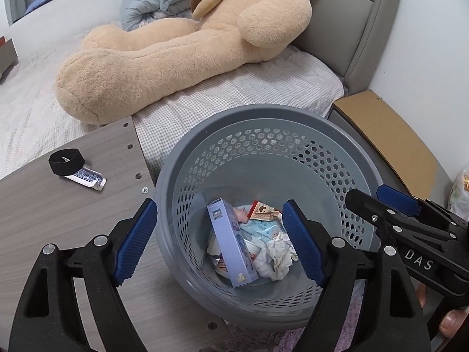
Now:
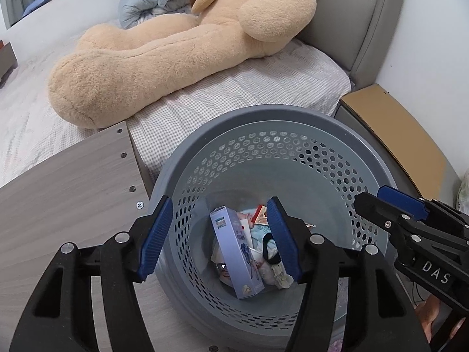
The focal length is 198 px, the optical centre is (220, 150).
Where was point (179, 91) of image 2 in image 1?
[179, 93]
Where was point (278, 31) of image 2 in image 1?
[274, 38]
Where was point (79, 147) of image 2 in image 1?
[83, 140]
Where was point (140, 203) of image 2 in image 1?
[146, 189]
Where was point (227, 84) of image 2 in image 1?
[225, 87]
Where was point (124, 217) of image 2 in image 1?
[131, 200]
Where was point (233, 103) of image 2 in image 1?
[230, 105]
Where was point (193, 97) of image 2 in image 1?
[193, 98]
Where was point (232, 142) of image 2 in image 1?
[229, 137]
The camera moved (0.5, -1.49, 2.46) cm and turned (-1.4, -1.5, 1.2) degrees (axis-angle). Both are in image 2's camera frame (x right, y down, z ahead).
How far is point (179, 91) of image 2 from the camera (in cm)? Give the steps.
In image 1: (179, 93)
Lens distortion: small
Without the rotation = (179, 93) rotated by (1.4, 1.5, -1.2) degrees = (183, 89)
Disparity in x = 183 - 179 = 4 px, too small to triangulate
Depth by eye ≈ 47.2 cm
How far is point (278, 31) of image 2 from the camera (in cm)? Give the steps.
In image 1: (274, 38)
Lens distortion: too large to triangulate
Depth by eye ≈ 38.3 cm
